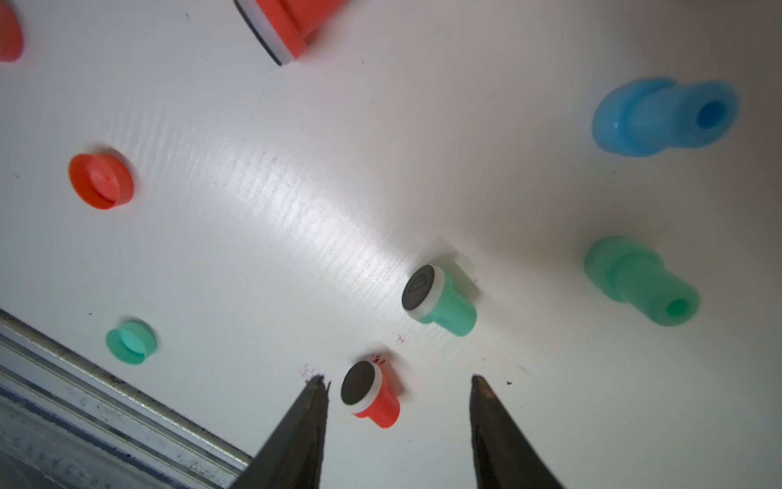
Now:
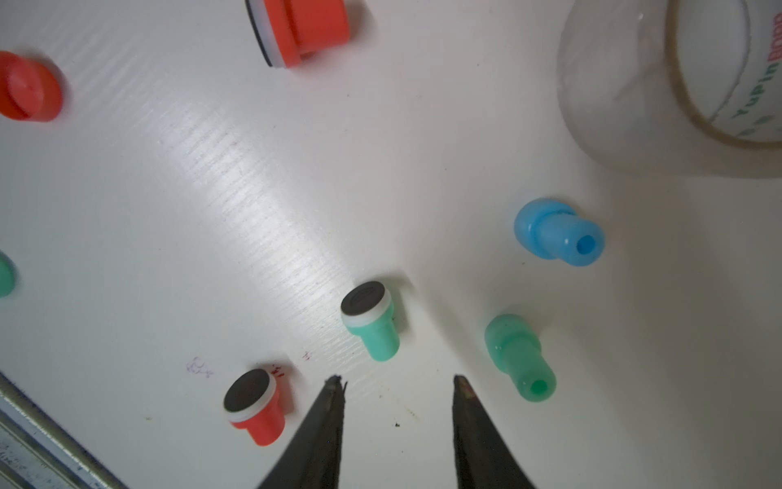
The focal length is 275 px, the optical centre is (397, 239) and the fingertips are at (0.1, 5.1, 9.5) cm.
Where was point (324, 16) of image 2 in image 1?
out of view
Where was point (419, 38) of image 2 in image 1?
out of view
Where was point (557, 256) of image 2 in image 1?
[666, 145]
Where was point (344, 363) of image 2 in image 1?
[437, 337]
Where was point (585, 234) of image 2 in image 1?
[708, 101]
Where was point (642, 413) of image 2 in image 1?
out of view
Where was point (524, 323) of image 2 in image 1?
[632, 241]
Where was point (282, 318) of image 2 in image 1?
[368, 309]
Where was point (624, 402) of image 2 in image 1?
out of view
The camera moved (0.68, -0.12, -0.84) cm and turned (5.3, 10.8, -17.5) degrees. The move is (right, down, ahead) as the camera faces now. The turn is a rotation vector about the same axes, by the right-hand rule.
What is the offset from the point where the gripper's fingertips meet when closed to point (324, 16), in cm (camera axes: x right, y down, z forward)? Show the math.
In image 1: out of view, so can't triangulate
Depth by eye ≈ 10.8 cm
Right of the camera ≈ -2.9 cm
Down from the camera ≈ -8.2 cm
Offset = (right, down, depth) − fingertips = (-2.9, -8.2, 10.8) − (0.1, 5.1, 9.5) = (-3.0, -13.3, 1.3) cm
Between the fingers? no
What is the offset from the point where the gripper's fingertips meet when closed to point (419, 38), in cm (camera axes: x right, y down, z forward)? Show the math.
In image 1: out of view, so can't triangulate
Depth by eye ≈ 12.3 cm
Right of the camera ≈ 1.0 cm
Down from the camera ≈ -8.4 cm
Offset = (right, down, depth) − fingertips = (1.0, -8.4, 12.3) − (0.1, 5.1, 9.5) = (0.9, -13.5, 2.8) cm
Between the fingers? no
